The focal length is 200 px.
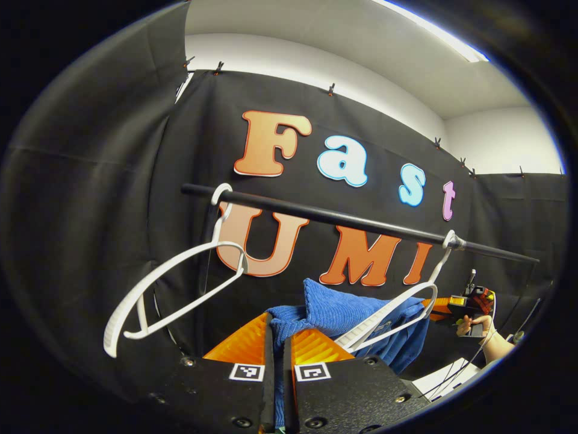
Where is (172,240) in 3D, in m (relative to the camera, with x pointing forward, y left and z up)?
(0.607, 0.424, -0.096)

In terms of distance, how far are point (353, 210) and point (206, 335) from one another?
939 mm

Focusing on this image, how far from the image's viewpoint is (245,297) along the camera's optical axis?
0.673 metres

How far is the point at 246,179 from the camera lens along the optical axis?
25.07 inches

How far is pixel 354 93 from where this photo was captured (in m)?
0.790

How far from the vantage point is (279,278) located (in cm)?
67.0

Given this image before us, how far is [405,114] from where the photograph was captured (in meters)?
0.939

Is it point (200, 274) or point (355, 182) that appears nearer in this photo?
point (200, 274)

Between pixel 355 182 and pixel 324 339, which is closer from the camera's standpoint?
pixel 324 339

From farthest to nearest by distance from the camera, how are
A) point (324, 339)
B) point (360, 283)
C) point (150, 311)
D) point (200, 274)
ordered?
point (360, 283) → point (150, 311) → point (200, 274) → point (324, 339)

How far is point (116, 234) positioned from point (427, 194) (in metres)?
1.349

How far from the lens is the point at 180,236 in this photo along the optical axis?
61.8 cm

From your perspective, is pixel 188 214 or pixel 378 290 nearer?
pixel 188 214

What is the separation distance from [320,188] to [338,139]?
0.843ft

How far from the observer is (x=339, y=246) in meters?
0.692

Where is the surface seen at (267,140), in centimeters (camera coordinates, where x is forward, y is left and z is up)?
(64.9, 7.8, 31.5)

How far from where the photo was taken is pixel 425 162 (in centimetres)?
83.9

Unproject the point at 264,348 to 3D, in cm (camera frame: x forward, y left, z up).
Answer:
(8.3, 1.3, -8.2)

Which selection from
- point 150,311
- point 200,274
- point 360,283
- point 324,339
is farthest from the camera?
point 360,283

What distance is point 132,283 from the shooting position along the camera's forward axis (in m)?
0.460

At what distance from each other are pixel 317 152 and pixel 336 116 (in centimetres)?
24.1

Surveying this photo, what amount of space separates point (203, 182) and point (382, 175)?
722 millimetres

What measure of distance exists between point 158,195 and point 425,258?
4.293 ft
